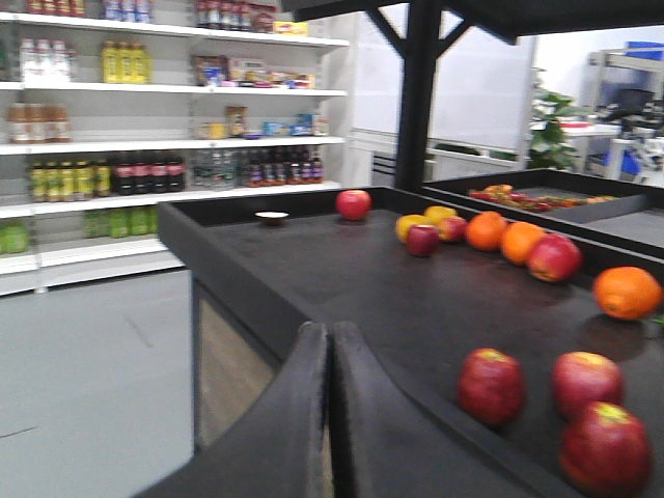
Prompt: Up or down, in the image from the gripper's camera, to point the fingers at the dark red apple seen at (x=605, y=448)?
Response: down

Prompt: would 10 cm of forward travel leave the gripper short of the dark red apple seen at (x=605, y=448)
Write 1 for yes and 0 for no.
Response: 1

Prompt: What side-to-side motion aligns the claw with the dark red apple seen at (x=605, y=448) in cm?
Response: 24.4 to the right

